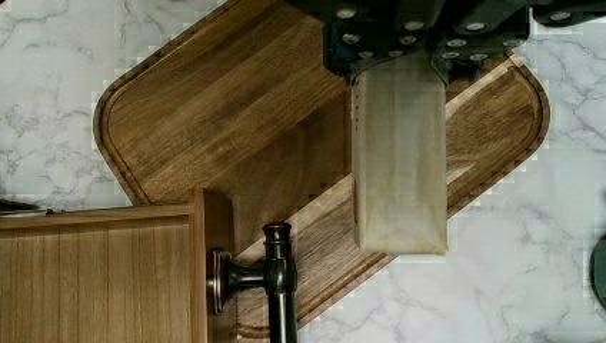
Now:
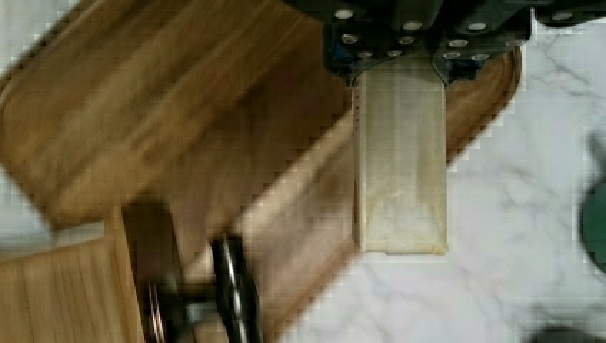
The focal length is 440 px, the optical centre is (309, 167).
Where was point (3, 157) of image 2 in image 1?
[104, 146]
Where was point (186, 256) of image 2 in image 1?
[239, 244]
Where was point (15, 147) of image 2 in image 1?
[118, 139]
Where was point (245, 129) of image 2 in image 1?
[301, 145]
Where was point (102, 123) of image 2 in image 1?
[188, 128]
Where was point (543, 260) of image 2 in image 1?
[553, 293]
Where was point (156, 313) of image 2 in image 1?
[217, 275]
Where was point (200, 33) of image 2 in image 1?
[276, 66]
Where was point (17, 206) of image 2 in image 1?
[112, 186]
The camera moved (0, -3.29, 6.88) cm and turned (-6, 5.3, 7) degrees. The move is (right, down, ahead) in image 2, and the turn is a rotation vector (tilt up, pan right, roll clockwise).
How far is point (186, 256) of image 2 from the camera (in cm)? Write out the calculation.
Same point in image 1: (239, 244)
Lens distortion: small
Without the rotation = (239, 244) rotated by (6, -5.3, -7) degrees = (205, 209)
Disparity in y = 209 - 256 = -47 px
Pixels from centre = 209 - 167 = 42 px
Depth = (focal length * move down - pixels from centre * move ahead) / disparity = (440 * (-3.29) - 42 * 6.88) / (-47) = (-1447.6 - 288.96) / (-47) = -1736.56 / (-47) = 36.9 cm
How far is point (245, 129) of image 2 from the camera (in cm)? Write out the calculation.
Same point in image 1: (301, 145)
Lens distortion: small
Without the rotation = (301, 145) rotated by (6, -5.3, -7) degrees = (254, 102)
Disparity in y = 102 - 129 = -27 px
Pixels from centre = 102 - 167 = -65 px
Depth = (focal length * move down - pixels from centre * move ahead) / disparity = (440 * (-3.29) - (-65) * 6.88) / (-27) = (-1447.6 - (-447.2)) / (-27) = -1000.4 / (-27) = 37.1 cm
